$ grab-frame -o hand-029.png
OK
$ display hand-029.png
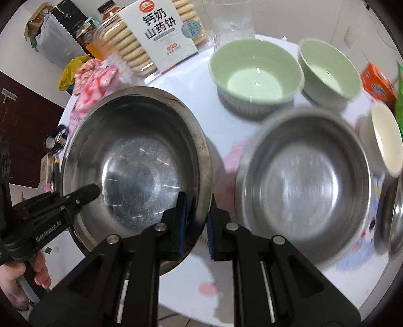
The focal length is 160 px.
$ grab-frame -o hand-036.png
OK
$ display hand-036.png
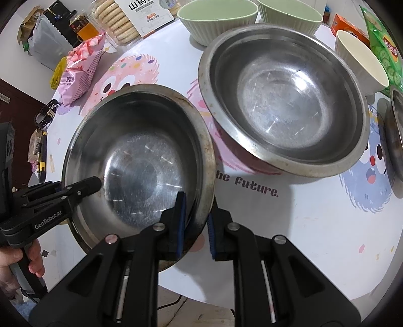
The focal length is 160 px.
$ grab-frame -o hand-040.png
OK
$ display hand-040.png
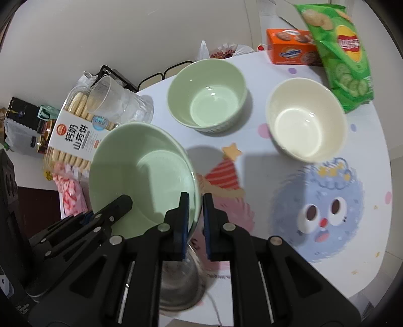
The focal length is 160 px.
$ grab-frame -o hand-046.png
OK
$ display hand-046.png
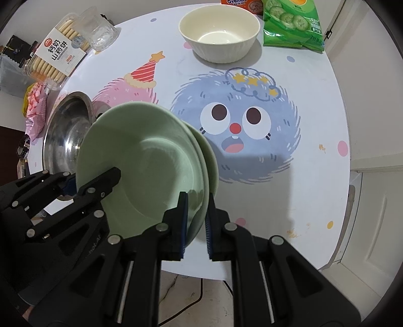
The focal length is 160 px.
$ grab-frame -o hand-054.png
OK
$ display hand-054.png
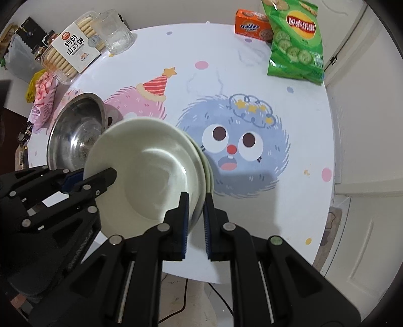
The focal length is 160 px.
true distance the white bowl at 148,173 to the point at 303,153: 23.7 cm.
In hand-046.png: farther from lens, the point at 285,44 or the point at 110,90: The point at 110,90.
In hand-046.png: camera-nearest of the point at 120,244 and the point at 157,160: The point at 120,244.
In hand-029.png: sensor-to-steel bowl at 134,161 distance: 16.8 cm.
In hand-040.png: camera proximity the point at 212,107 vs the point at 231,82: The point at 231,82.
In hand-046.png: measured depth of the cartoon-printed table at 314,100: 17.3 cm.
